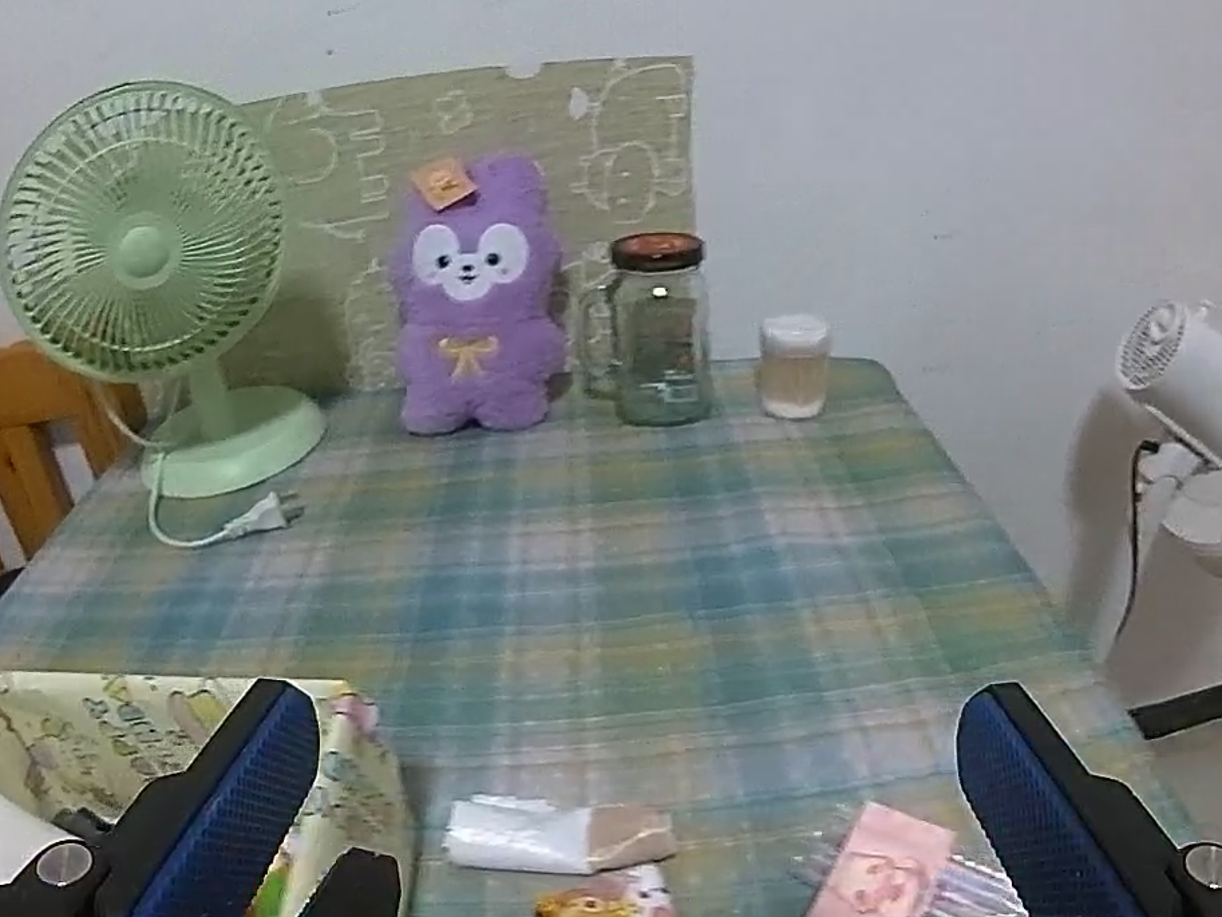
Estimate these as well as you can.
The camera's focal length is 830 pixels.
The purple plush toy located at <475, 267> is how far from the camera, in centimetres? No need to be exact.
It's roughly 62 cm from the lens.
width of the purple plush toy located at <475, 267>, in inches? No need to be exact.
I'd say 5 in.
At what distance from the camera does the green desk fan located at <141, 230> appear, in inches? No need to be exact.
It's roughly 18 in from the lens.
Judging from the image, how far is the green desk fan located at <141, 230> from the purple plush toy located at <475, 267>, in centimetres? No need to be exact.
The distance is about 26 cm.
